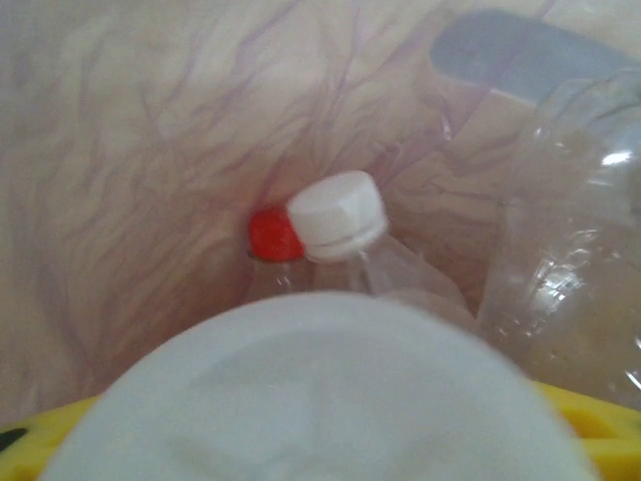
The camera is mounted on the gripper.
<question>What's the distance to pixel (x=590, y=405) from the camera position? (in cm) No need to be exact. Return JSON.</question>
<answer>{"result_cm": 7}</answer>
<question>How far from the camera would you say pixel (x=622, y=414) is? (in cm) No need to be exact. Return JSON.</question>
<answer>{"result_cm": 6}</answer>
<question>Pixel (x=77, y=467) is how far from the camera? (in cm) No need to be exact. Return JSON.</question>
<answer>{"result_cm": 6}</answer>
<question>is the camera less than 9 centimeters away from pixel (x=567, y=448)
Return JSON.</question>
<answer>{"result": true}</answer>
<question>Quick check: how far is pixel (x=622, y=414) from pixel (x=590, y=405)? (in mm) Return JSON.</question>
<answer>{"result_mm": 5}</answer>
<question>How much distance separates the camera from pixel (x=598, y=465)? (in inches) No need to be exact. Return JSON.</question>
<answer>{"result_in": 2}</answer>
